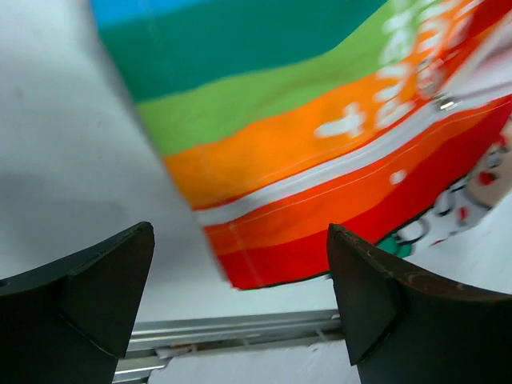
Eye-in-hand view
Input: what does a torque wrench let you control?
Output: How tightly a fastener is turned
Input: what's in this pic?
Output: A blurry close-up of a rainbow-striped item with a zipper on a pale surface, with two dark gripper fingers at the bottom.
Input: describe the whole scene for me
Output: A striped item in blue, green, orange and red, with white markings and a zipper, lies on a pale grey-white surface. Another item with a colourful pattern on white is partly visible at the right edge. Two dark gripper fingers come in from the bottom corners, and a metallic strip runs across below the striped item.
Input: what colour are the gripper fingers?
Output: They're black.
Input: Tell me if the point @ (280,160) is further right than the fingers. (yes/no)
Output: Yes.
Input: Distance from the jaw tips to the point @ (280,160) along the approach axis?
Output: 5.2 cm.
